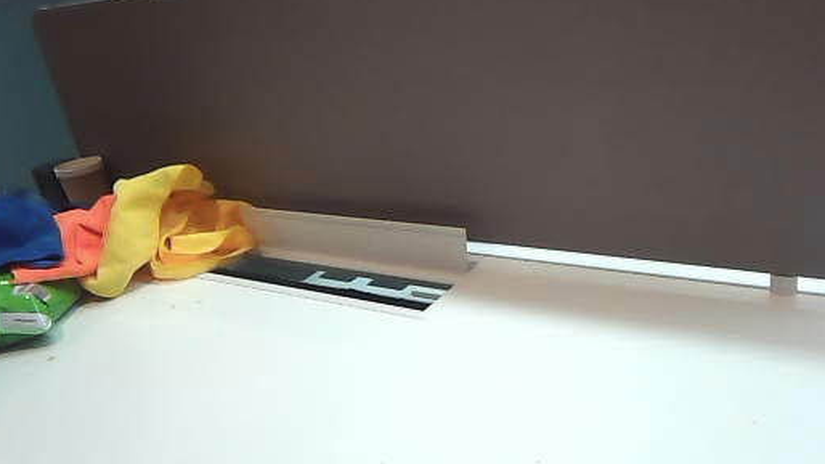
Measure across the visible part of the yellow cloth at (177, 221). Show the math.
True span ≈ 18.9 cm
Opposite edges: (105, 241), (243, 204)
Span in the image = √((243 − 105)² + (241 − 204)²) = 143 px
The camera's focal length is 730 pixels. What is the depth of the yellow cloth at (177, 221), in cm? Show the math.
Distance = focal length × true span ÷ span in the image = 730 × 18.9 ÷ 143 = 96.5 cm
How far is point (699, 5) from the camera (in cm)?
61.0
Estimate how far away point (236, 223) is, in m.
1.025
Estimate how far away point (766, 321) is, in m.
0.649
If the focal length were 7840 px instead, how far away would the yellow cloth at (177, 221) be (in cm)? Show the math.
Distance = focal length × true span ÷ span in the image = 7840 × 18.9 ÷ 143 = 1036.2 cm
